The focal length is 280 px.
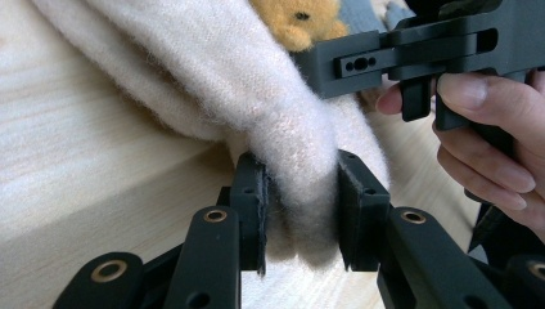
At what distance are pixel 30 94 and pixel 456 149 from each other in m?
0.195

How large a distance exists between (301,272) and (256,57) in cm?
10.0

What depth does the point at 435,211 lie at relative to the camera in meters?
0.225

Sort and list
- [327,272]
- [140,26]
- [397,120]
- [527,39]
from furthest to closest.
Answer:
[397,120] > [327,272] > [527,39] > [140,26]

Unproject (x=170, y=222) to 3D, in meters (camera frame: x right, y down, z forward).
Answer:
(-0.040, 0.026, 0.107)

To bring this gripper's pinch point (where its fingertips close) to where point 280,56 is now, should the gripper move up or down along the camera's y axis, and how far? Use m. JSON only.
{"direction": "up", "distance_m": 0.043}

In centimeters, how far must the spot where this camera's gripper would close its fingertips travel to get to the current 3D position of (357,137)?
3.0

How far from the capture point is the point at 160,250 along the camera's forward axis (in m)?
0.102

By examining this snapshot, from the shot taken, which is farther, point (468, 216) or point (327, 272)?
point (468, 216)

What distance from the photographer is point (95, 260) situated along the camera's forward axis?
0.056 m

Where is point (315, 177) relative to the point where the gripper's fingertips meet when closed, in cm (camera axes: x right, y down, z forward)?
(0.4, -0.1, -2.7)

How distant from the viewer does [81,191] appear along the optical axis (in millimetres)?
95

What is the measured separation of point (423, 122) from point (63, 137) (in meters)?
0.284

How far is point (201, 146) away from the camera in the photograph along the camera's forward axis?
12.7cm

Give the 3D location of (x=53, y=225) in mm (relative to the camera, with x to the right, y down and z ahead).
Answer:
(-69, 22, 87)

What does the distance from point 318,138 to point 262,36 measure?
3.9 centimetres

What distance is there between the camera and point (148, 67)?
9.0 centimetres

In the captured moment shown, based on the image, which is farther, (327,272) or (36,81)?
(327,272)

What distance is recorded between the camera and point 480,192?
152 mm

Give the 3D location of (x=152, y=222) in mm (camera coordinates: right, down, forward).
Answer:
(-45, 25, 104)

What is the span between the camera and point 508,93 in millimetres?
114

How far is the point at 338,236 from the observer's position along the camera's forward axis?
92mm

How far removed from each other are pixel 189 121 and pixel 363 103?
153 mm

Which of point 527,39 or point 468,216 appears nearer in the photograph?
point 527,39

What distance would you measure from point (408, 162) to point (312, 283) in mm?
142

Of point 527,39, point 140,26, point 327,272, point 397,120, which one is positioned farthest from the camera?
point 397,120

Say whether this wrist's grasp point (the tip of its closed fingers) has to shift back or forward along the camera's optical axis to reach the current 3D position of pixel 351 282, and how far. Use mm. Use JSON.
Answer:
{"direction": "forward", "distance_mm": 34}
